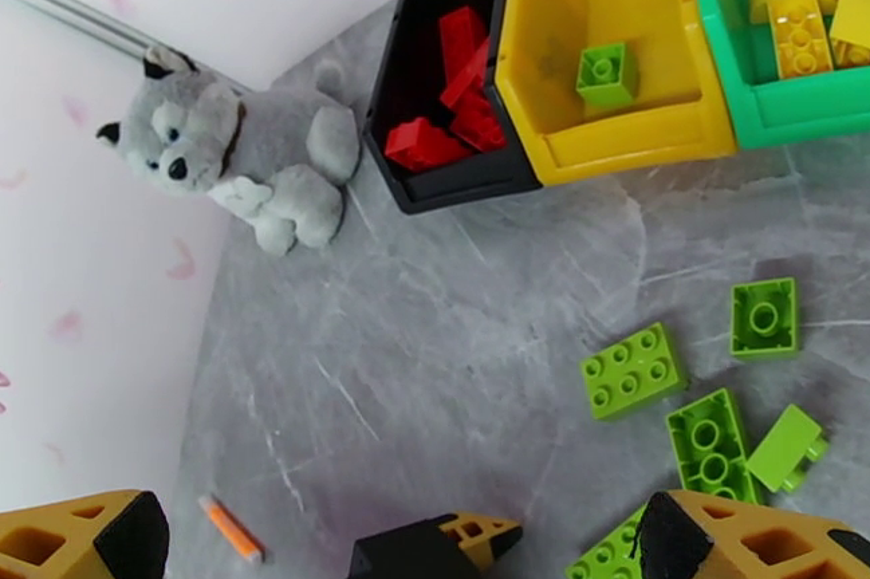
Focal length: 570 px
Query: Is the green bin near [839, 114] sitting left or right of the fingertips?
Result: Right
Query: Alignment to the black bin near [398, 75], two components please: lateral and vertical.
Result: Left: 0.003 m, then up: 0.013 m
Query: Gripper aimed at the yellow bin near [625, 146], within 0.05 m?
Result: No
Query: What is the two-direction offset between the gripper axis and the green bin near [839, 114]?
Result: Right: 0.193 m, then up: 0.054 m
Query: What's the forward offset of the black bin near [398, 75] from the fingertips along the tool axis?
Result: 0.362 m
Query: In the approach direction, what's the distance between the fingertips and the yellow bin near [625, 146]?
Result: 0.209 m
